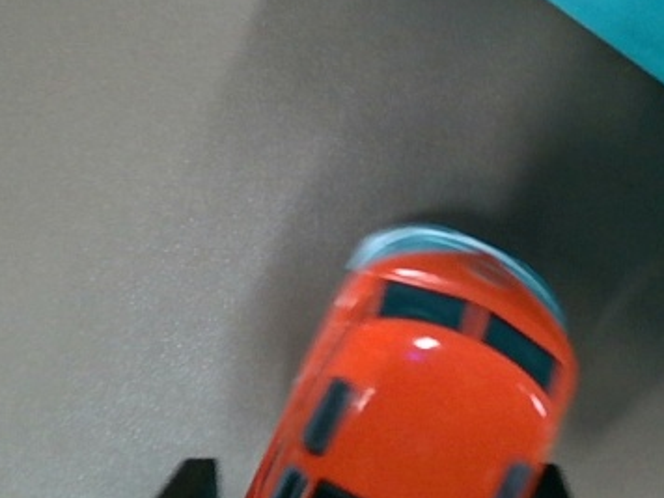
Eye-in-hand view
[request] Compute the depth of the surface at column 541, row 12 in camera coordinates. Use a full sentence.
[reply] The camera's distance to the surface at column 541, row 12 comes out to 15.8 centimeters.
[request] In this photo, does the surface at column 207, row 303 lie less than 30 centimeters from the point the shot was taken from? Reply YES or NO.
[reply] YES
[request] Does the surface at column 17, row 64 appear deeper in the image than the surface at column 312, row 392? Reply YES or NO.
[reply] YES
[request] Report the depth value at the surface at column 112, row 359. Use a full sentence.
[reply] Looking through the camera, the surface at column 112, row 359 is about 18.6 centimeters away.
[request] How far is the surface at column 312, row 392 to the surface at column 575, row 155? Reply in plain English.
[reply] Straight-line distance, the surface at column 312, row 392 to the surface at column 575, row 155: 8.3 centimeters.
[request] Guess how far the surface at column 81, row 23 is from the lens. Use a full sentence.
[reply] The range from the camera to the surface at column 81, row 23 is 17.5 centimeters.
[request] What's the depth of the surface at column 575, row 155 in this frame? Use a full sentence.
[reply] The surface at column 575, row 155 is at a depth of 16.2 centimeters.
